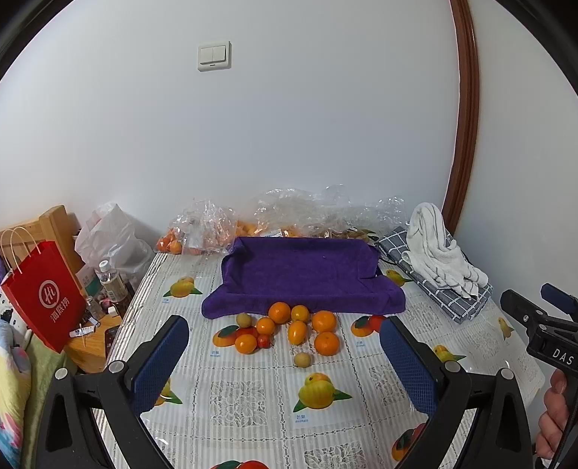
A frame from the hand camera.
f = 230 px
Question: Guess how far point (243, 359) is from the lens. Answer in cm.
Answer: around 31.6 centimeters

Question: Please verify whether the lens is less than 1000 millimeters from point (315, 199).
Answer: yep

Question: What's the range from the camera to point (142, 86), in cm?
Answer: around 45.0 centimeters

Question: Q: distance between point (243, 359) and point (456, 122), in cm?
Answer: around 90.8 centimeters

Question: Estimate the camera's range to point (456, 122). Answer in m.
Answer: around 0.561 meters

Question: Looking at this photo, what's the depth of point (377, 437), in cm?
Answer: around 19.8 centimeters

